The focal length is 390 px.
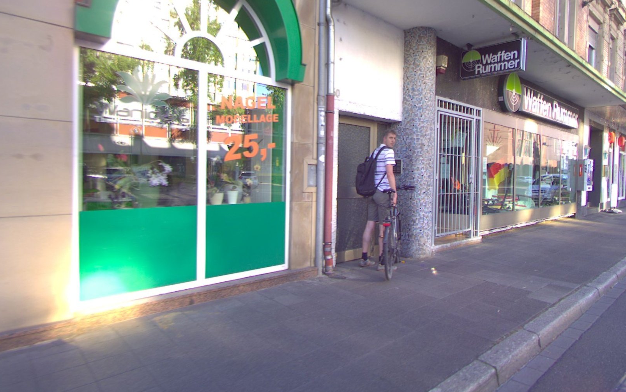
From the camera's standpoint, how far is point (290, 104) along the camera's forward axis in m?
4.90

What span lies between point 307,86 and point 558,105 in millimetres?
8697

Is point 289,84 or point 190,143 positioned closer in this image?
point 289,84

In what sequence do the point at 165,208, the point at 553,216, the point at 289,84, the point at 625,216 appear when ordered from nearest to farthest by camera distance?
1. the point at 165,208
2. the point at 289,84
3. the point at 553,216
4. the point at 625,216

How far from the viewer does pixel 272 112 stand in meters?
5.01

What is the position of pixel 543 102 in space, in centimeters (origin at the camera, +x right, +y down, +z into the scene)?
(587, -227, 955)

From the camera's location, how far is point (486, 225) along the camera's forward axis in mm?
8080

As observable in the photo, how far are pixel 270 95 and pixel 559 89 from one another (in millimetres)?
9616

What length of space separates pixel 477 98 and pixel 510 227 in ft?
11.9

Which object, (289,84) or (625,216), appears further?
(625,216)

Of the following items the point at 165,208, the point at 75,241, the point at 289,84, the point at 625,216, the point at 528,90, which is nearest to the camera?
the point at 75,241

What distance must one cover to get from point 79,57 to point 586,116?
1476 cm

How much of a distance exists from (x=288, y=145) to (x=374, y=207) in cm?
163

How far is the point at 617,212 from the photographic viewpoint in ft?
46.1

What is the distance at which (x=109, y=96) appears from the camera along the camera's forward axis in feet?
29.8

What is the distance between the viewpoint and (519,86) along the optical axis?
27.5 ft

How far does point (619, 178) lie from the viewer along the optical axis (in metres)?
16.8

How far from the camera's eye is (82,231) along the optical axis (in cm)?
345

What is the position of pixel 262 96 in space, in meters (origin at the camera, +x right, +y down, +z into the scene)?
(-0.60, -1.13, 4.59)

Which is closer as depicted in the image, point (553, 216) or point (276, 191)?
point (276, 191)

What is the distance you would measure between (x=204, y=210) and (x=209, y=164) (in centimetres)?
84

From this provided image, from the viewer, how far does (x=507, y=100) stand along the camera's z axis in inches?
322

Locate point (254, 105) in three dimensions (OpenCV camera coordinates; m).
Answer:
(-0.80, -1.20, 5.30)
